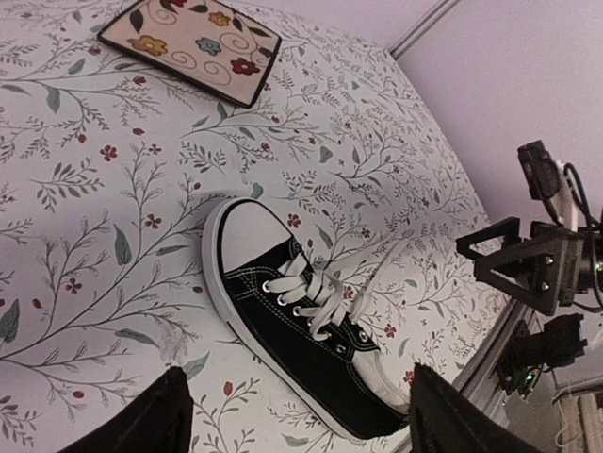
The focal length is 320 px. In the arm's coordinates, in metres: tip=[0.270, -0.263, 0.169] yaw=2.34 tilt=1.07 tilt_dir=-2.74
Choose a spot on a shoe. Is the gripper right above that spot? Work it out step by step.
Shoe: pixel (285, 309)
Going straight down, the gripper lands at: (182, 381)
Offset right in the image ≈ 0.070 m
Offset up in the image ≈ 0.063 m
Image right, in the arm's axes = (cos(yaw), sin(yaw)) = (cos(2.34), sin(2.34)) = (-0.696, 0.718)
Image up, in the arm's axes = (-sin(yaw), cos(yaw)) = (-0.718, -0.696)
Move = offset right × image right + offset up × image up = 0.070 × (-0.696, 0.718) + 0.063 × (-0.718, -0.696) = (-0.094, 0.006) m
Target = tip + move = (0.270, -0.263) + (-0.094, 0.006) = (0.176, -0.257) m
Length of the move = √((-0.094)² + 0.006²) = 0.094 m
Lined up (within 0.02 m)? 0.094 ≥ 0.02, so no
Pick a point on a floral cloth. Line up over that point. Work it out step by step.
Floral cloth: pixel (120, 156)
Going straight down, the gripper lands at: (182, 381)
Offset right in the image ≈ -0.090 m
Offset up in the image ≈ 0.180 m
Image right, in the arm's axes = (cos(yaw), sin(yaw)) = (cos(2.34), sin(2.34)) = (-0.696, 0.718)
Image up, in the arm's axes = (-sin(yaw), cos(yaw)) = (-0.718, -0.696)
Move = offset right × image right + offset up × image up = -0.090 × (-0.696, 0.718) + 0.180 × (-0.718, -0.696) = (-0.067, -0.190) m
Target = tip + move = (0.270, -0.263) + (-0.067, -0.190) = (0.203, -0.453) m
Length of the move = √((-0.067)² + (-0.190)²) = 0.201 m
Already lined up (within 0.02 m)? 0.201 ≥ 0.02, so no
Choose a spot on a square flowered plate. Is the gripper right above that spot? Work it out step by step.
Square flowered plate: pixel (205, 42)
Going straight down, the gripper lands at: (182, 381)
Offset right in the image ≈ -0.052 m (measured parallel to the ground, though from here the point appears right of the landing spot)
Offset up in the image ≈ 0.390 m
Image right, in the arm's axes = (cos(yaw), sin(yaw)) = (cos(2.34), sin(2.34)) = (-0.696, 0.718)
Image up, in the arm's axes = (-sin(yaw), cos(yaw)) = (-0.718, -0.696)
Move = offset right × image right + offset up × image up = -0.052 × (-0.696, 0.718) + 0.390 × (-0.718, -0.696) = (-0.244, -0.309) m
Target = tip + move = (0.270, -0.263) + (-0.244, -0.309) = (0.026, -0.572) m
Length of the move = √((-0.244)² + (-0.309)²) = 0.394 m
Lined up (within 0.02 m)? 0.394 ≥ 0.02, so no
